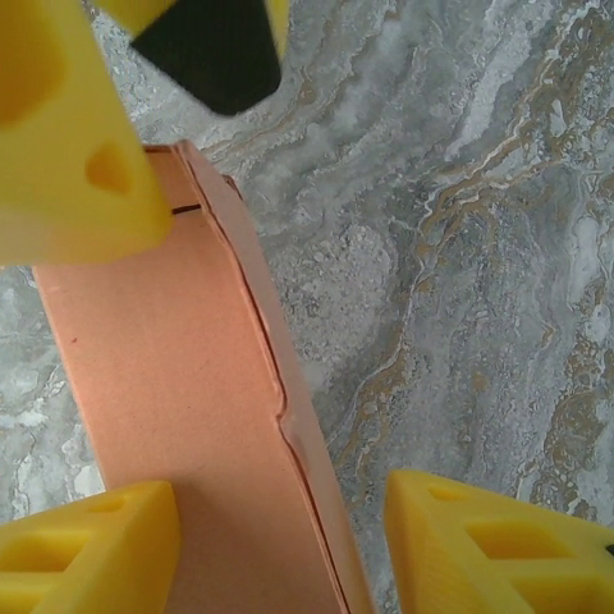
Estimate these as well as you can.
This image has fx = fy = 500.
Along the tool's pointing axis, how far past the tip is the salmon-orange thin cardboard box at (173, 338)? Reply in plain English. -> Something like 1.0 cm.
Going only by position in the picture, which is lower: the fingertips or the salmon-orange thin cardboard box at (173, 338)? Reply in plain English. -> The fingertips are lower in the picture.
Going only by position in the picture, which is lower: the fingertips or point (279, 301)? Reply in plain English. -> The fingertips are lower in the picture.
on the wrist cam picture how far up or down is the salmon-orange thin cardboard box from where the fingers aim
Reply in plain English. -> Jog 2.8 cm up.
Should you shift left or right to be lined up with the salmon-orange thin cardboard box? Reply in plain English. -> Should be left.
